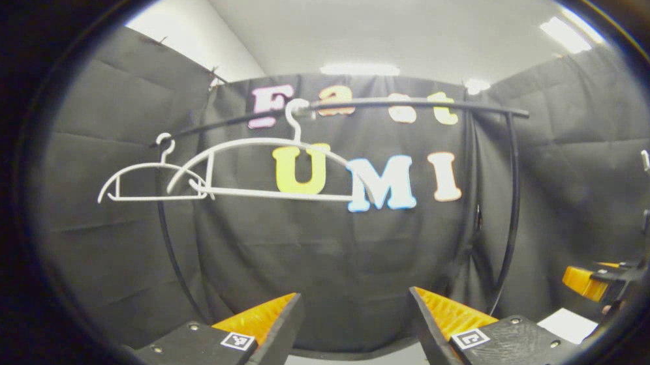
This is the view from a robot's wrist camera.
Query: For the log: distance between the surface at x=299, y=261 and the surface at x=321, y=96 in meters? Number only.
Result: 1.030
Query: How much distance separates the camera from the surface at x=325, y=132 in meters? Number only.
Result: 1.060
Query: How far does the camera sit from the surface at x=321, y=96 in meters? Number only.
Result: 1.139
Query: Find the depth of the surface at x=244, y=155. [meters] Number only.
Result: 1.179
Query: Estimate depth: the surface at x=299, y=261. [meters] Number only.
Result: 0.923
Query: depth of the surface at x=213, y=213
[meters] Number only.
Result: 1.077
